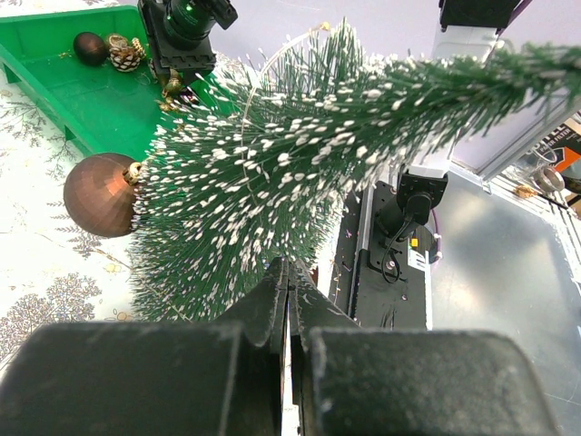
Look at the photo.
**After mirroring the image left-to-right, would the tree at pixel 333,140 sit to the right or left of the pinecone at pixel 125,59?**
left

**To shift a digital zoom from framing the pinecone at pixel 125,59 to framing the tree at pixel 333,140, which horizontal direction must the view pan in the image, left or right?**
right

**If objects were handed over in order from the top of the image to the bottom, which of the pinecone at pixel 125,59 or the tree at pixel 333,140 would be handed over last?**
the tree

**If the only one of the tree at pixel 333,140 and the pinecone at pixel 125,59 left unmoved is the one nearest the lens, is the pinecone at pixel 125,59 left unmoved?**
no

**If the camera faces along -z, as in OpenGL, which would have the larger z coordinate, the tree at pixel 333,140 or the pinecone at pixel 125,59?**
the tree

